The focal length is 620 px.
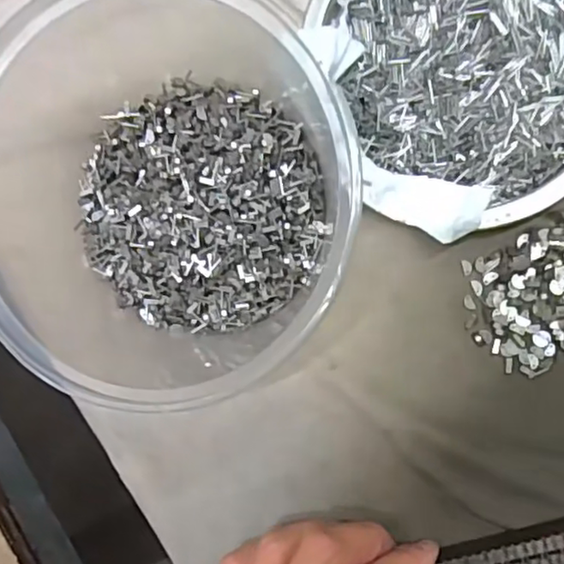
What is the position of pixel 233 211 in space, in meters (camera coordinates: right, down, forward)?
(-0.019, -0.028, 0.255)

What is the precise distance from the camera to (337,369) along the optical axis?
10.24 inches

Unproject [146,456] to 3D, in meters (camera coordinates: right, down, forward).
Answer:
(-0.064, 0.083, 0.289)

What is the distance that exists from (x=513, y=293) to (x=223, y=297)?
0.394 feet

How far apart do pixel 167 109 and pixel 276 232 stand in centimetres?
6.6

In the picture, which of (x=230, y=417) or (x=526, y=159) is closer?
(x=526, y=159)

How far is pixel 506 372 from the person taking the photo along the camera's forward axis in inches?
9.71

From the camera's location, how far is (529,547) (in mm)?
236

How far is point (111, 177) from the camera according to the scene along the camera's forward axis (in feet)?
0.86

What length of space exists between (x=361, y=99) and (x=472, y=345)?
109mm

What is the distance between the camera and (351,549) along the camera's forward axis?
22.4cm

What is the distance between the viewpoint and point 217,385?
205 mm

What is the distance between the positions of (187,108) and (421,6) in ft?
0.33

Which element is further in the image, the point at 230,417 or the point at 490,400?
the point at 230,417

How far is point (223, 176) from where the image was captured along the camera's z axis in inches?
9.92

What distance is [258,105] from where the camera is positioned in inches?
10.08

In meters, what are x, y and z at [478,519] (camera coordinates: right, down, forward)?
(0.083, 0.100, 0.251)

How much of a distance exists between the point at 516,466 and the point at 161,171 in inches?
7.36

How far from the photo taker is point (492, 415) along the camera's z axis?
0.25m

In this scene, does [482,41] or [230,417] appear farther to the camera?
[230,417]

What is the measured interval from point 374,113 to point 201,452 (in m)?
0.16
